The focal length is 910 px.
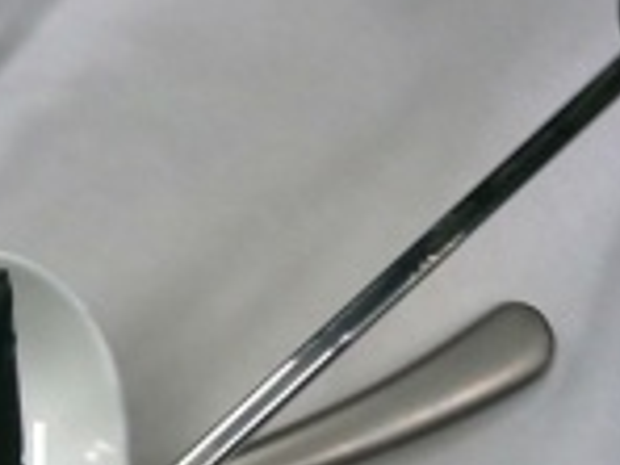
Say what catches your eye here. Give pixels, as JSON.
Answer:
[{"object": "metal rod", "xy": [358, 324]}]

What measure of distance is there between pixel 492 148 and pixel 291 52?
5.9 centimetres

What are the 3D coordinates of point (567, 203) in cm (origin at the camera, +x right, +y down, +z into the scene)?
(6.3, -0.7, 22.8)

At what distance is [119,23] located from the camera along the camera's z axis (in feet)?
0.802

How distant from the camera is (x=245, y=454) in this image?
0.609 ft

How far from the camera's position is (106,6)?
0.247 metres

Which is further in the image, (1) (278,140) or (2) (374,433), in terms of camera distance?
(1) (278,140)

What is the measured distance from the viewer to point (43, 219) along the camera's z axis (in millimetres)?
212

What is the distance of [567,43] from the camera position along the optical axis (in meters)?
0.255

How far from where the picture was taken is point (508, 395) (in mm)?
200

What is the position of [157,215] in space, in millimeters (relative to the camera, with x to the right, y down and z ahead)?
(-37, -4, 215)

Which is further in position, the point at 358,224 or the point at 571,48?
the point at 571,48

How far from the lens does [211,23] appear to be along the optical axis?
247 mm

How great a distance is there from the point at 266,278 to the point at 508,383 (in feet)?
0.192

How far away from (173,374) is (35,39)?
4.04 inches

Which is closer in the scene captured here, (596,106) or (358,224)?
(596,106)

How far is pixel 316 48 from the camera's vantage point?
9.68 inches

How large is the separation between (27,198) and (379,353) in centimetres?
9.1
